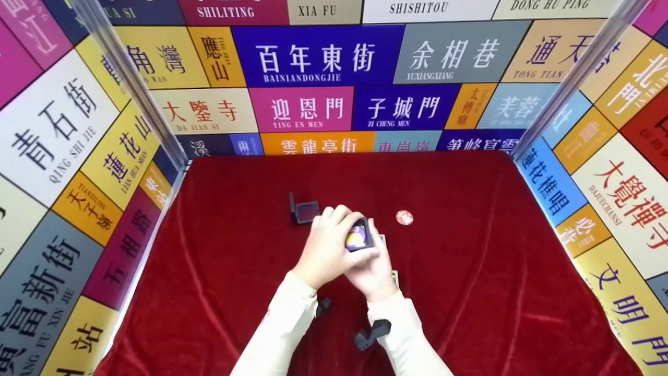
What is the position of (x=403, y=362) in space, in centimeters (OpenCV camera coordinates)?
(12.6, 28.2, 45.7)

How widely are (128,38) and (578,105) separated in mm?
1215

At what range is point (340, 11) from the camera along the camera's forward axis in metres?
0.62

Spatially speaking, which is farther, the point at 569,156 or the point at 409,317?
the point at 569,156

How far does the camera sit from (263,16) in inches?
24.57

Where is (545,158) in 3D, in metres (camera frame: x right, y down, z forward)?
(0.709, -0.110, 0.892)

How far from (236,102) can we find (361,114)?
38.6 cm

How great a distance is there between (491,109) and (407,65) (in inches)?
13.13

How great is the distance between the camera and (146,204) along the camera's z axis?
0.83m

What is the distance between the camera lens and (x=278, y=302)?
460 mm

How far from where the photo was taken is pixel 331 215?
51.0cm

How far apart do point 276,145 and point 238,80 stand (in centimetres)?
25.7

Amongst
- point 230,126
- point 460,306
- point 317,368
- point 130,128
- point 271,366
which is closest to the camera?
point 271,366

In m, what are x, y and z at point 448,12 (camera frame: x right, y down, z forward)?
(0.278, -0.412, 0.630)

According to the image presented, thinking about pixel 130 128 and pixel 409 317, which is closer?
pixel 409 317

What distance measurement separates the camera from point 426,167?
0.93m

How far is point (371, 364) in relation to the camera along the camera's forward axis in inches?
22.55

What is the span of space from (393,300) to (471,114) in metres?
0.69

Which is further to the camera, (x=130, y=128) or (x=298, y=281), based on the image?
(x=130, y=128)

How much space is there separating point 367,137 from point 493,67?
0.40 metres

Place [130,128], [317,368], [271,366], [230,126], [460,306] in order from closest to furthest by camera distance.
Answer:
[271,366]
[317,368]
[460,306]
[130,128]
[230,126]

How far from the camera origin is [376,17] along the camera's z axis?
0.63 metres

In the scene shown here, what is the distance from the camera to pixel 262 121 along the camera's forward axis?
35.01 inches
